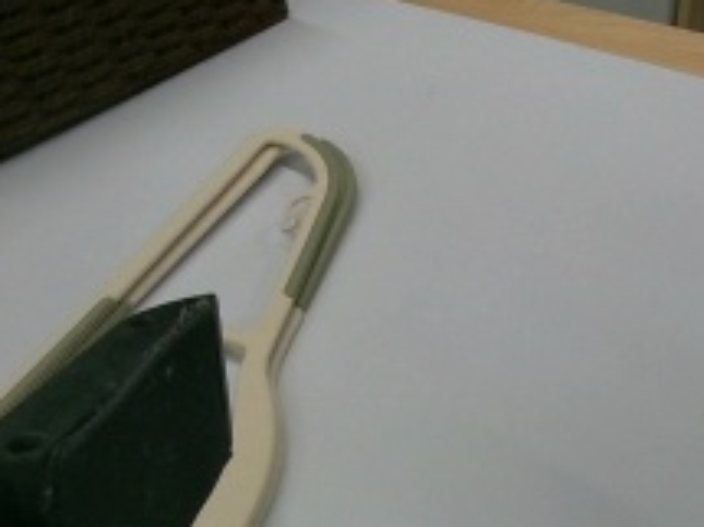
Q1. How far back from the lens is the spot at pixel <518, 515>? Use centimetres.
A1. about 22.1 cm

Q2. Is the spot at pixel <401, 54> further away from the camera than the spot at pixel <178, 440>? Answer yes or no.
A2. yes

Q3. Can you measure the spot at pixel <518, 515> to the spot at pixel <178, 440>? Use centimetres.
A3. about 16.4 cm

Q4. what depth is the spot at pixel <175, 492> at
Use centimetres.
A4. about 8.6 cm

